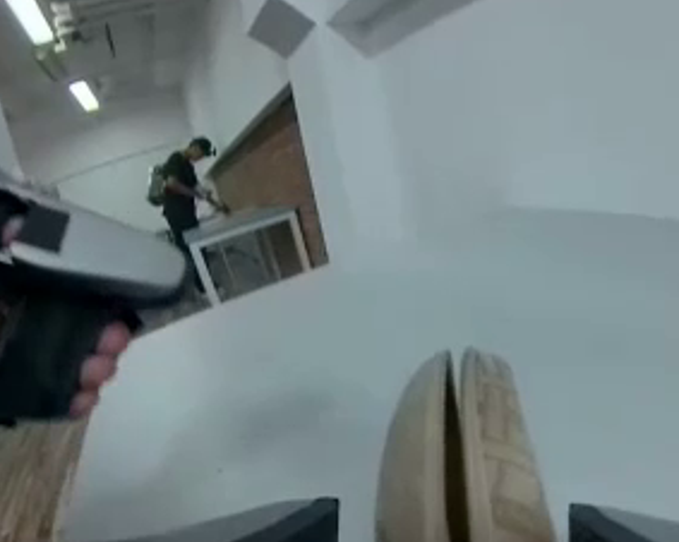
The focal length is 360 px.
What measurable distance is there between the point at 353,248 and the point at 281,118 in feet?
4.602

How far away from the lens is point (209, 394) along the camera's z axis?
0.410 meters

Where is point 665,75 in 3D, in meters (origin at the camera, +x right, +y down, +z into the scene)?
(0.584, -0.414, 0.490)

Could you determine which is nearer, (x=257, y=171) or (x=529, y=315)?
(x=529, y=315)

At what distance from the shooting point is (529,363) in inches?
11.50

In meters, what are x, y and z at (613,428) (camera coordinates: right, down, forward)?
(0.186, 0.107, 0.188)

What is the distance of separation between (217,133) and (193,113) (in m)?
1.691

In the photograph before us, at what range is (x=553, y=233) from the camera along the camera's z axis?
63.3 cm

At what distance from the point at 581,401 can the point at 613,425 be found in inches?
1.37

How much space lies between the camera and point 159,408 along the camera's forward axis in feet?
1.357

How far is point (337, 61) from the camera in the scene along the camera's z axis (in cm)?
134.8

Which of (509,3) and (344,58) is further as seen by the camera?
(344,58)

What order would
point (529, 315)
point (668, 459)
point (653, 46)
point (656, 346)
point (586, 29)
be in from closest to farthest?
point (668, 459)
point (656, 346)
point (529, 315)
point (653, 46)
point (586, 29)

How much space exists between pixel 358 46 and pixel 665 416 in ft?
5.021

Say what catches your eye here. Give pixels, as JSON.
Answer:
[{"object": "tan glasses case", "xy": [471, 435]}]

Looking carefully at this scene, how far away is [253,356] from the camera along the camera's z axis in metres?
0.470

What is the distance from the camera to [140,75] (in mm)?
5218

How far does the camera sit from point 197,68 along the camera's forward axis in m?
4.217
